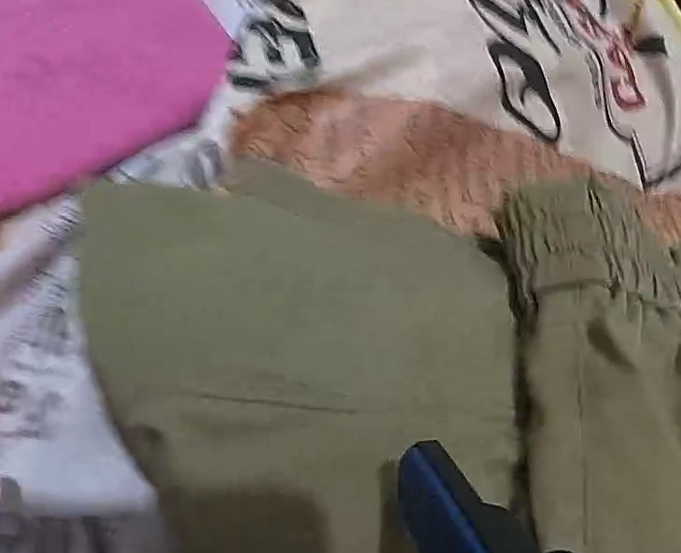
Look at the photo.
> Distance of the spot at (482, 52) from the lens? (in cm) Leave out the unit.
24.8
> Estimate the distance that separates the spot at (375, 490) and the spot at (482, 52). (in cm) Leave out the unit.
19.9
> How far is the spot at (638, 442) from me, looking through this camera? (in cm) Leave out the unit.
14.7
